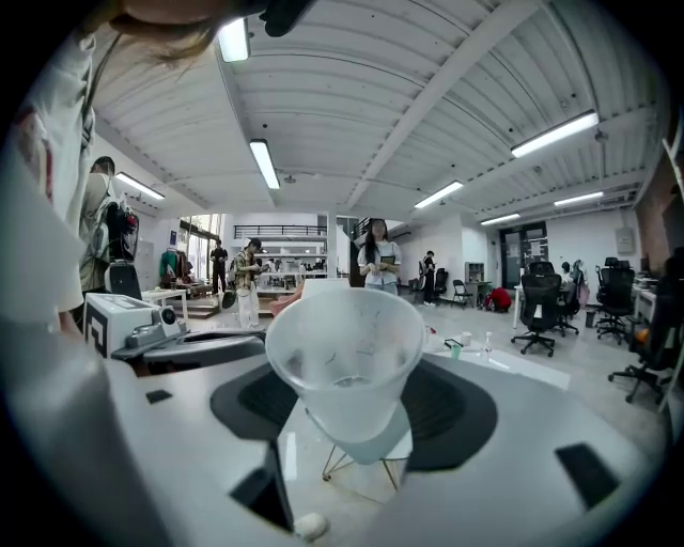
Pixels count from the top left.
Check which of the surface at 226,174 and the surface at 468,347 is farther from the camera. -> the surface at 226,174
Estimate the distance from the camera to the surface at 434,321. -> 3.33 m
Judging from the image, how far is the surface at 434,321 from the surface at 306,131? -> 4.26 m
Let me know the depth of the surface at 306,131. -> 1.76 m
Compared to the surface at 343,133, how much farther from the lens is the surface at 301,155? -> 0.44 m
